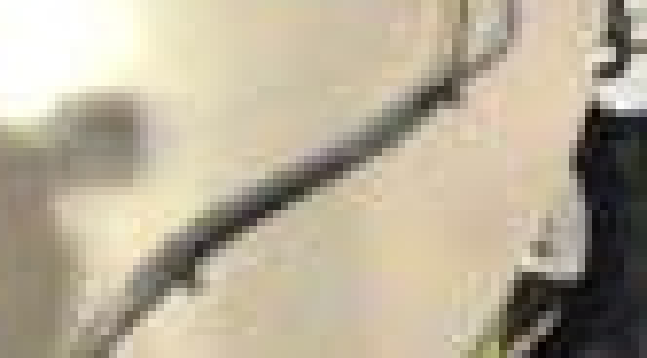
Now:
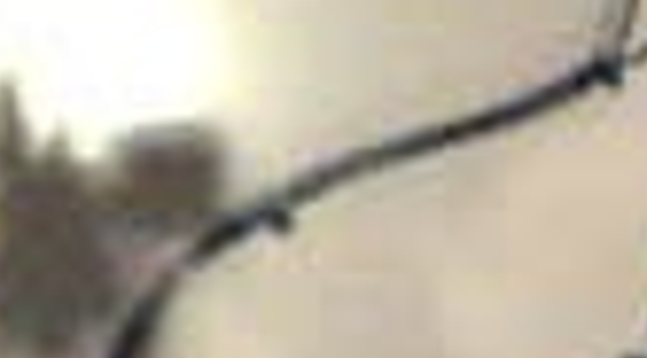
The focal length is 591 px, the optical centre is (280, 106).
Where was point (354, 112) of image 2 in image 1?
[205, 171]
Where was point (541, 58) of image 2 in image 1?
[382, 88]
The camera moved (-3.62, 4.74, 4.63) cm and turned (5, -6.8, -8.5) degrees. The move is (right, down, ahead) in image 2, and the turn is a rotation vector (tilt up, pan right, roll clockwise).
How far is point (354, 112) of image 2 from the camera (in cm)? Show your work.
In image 1: (205, 171)
Lens distortion: small
Without the rotation = (205, 171) rotated by (-5, 6.8, 8.5) degrees = (262, 216)
Shift in y = 216 - 112 = 104 px
Pixels from centre = 216 - 106 = 110 px
Depth = (focal length × move down - pixels from centre × move ahead) / shift = (591 × 4.74 - 110 × 4.63) / 104 = (2801.34 - 509.3) / 104 = 2292.04 / 104 = 22.0 cm
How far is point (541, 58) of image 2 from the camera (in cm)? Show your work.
In image 1: (382, 88)
Lens distortion: too large to triangulate
Depth by eye ≈ 24.8 cm
